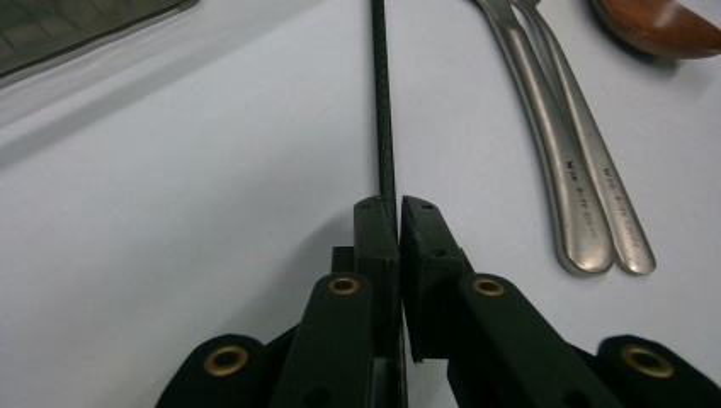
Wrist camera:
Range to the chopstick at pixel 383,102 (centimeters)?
13.8 centimeters
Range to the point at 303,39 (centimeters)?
15.1 centimeters
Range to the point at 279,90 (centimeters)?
13.7 centimeters
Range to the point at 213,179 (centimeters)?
11.8 centimeters
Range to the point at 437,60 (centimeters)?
15.4 centimeters
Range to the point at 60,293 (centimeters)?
9.7 centimeters
